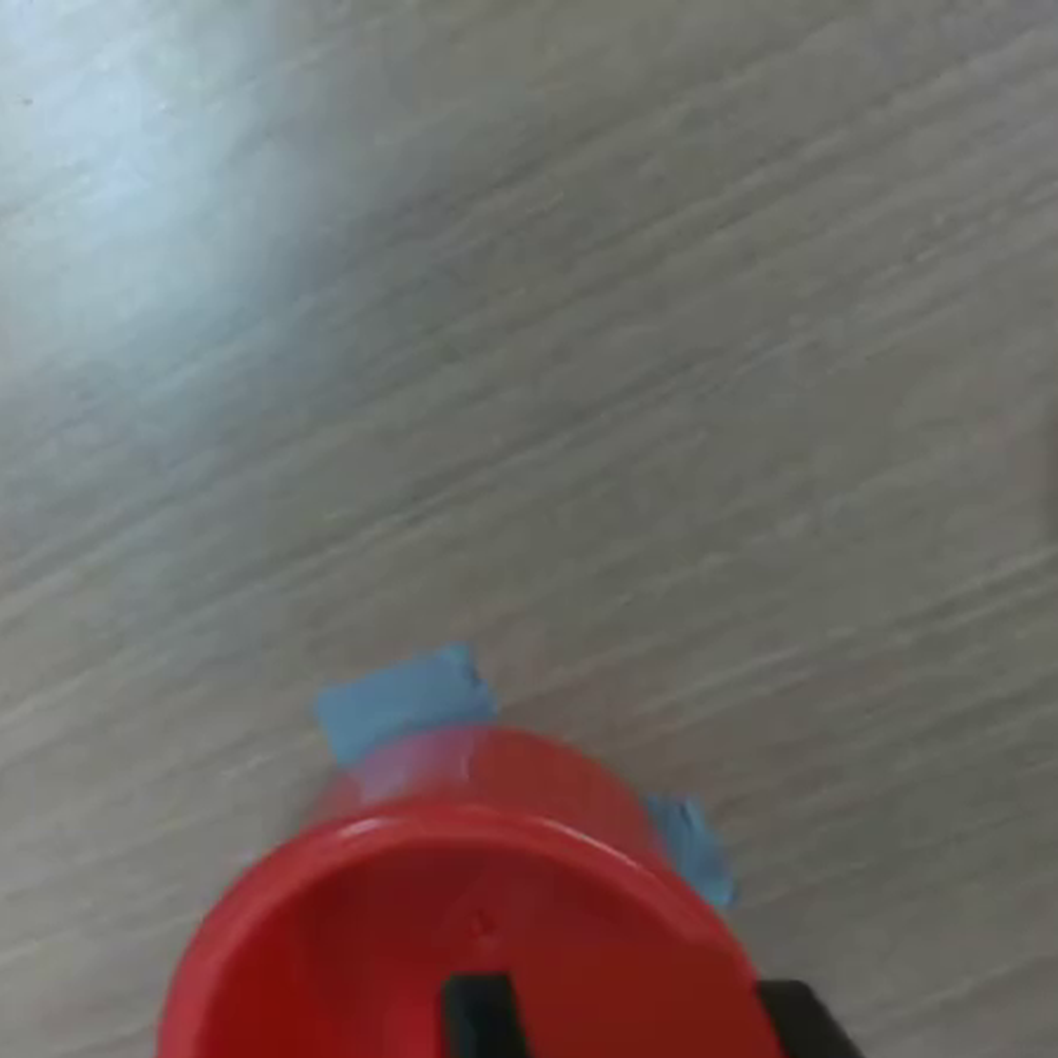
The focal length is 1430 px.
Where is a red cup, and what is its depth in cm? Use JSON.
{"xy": [448, 896], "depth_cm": 28.7}
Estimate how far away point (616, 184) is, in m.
0.264
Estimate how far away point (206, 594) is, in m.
0.288
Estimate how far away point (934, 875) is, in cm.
27.8
